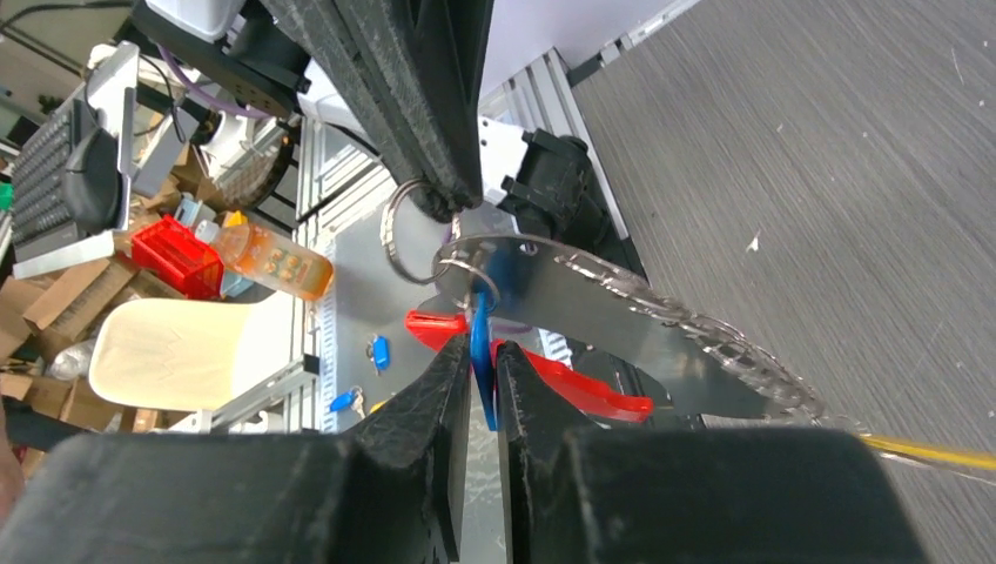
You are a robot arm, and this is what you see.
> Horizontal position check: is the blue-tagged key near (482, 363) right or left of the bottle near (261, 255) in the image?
right
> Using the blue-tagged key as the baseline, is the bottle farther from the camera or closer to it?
farther
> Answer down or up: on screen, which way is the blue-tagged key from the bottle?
down
